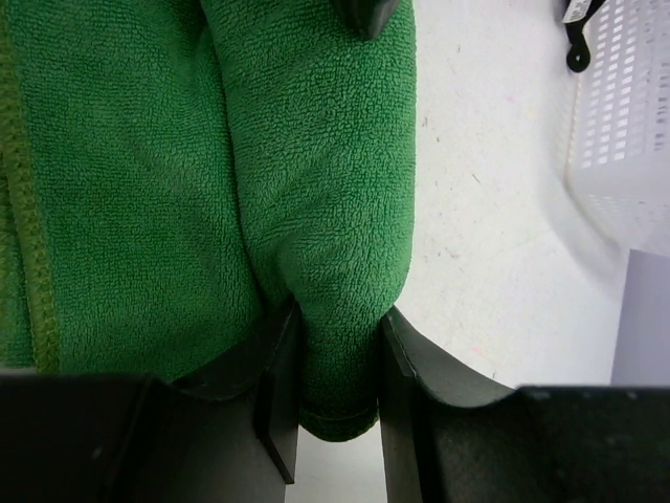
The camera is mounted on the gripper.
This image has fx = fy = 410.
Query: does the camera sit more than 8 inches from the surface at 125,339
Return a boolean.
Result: false
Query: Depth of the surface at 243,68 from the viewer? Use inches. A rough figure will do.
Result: 5 inches
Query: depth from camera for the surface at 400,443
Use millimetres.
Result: 74 millimetres
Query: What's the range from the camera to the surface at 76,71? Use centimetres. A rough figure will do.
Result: 11 centimetres
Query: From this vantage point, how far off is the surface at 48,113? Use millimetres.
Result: 112 millimetres
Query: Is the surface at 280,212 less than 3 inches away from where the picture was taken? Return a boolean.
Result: false
